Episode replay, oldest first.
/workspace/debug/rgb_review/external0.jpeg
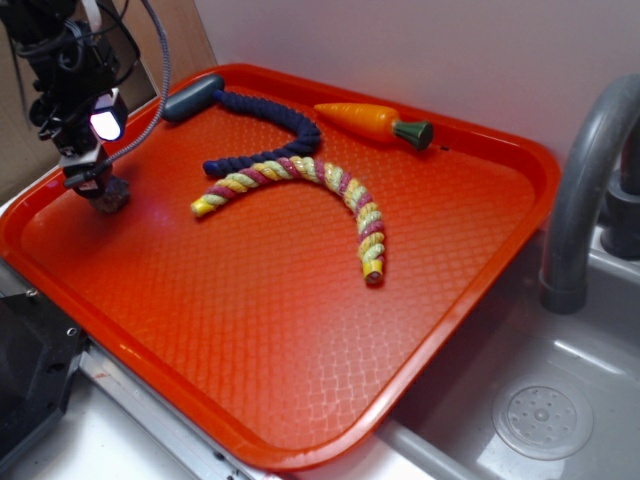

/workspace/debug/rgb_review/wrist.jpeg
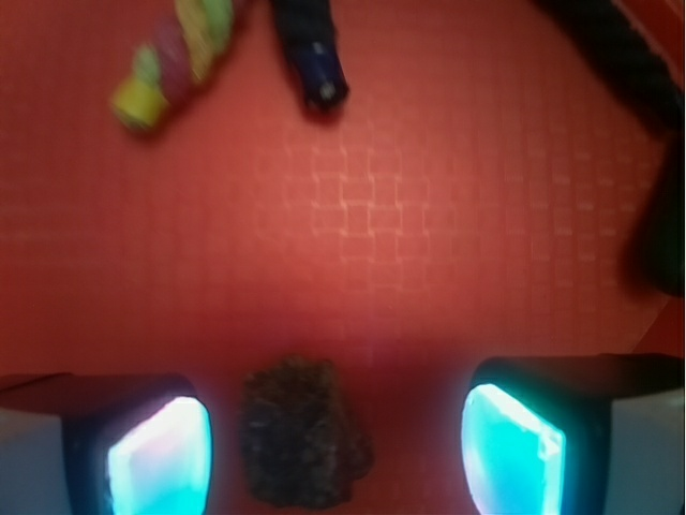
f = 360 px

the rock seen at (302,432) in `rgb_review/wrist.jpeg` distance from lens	3.3 inches.
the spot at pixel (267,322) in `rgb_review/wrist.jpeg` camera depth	4.0 inches.
